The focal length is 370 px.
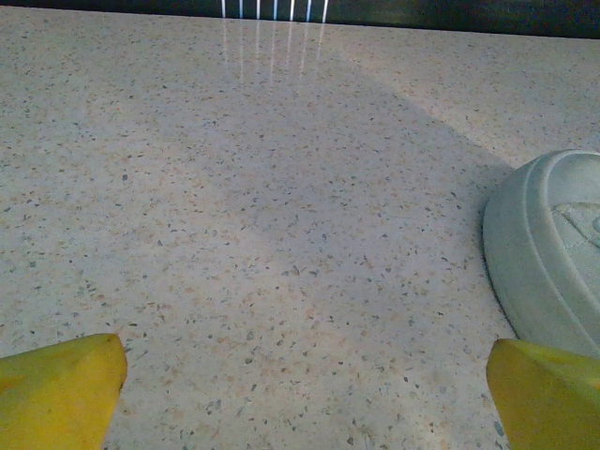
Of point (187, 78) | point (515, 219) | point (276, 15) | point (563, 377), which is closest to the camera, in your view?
point (563, 377)

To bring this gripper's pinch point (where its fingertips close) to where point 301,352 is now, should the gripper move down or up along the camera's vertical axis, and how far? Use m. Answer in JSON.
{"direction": "down", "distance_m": 0.024}

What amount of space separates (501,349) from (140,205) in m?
0.19

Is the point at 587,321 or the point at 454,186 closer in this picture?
the point at 587,321

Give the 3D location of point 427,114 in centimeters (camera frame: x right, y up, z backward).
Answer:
(10.6, 9.2, -30.4)

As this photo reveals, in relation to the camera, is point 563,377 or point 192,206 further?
point 192,206

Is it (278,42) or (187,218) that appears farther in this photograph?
(278,42)

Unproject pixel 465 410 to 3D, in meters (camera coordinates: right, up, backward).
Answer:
(0.071, -0.080, -0.156)

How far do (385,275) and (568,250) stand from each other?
87mm

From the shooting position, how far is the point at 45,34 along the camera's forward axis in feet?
1.07

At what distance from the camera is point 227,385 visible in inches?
6.00

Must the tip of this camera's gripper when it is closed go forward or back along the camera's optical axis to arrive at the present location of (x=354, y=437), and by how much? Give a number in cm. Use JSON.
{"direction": "forward", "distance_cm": 5.2}

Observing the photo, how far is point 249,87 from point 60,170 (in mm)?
155

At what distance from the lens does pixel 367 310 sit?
0.18 meters

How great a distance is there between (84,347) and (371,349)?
0.407 ft

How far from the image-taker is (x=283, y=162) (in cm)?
24.7

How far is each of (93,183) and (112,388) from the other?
0.16 m

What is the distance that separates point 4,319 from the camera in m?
0.16

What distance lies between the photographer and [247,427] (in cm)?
14.3

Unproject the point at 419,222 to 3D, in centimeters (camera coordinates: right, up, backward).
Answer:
(7.4, 0.1, -22.4)

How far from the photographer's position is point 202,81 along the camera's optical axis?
30.2cm

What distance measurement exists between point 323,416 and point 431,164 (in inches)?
7.37

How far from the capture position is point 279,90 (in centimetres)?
30.5

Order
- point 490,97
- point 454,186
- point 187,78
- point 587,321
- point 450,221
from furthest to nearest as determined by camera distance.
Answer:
point 490,97
point 187,78
point 454,186
point 450,221
point 587,321

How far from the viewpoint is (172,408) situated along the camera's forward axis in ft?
0.47

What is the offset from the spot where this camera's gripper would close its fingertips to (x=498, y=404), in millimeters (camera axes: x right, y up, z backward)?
(48, -10, 4)

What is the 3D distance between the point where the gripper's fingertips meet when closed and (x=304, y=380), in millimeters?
72
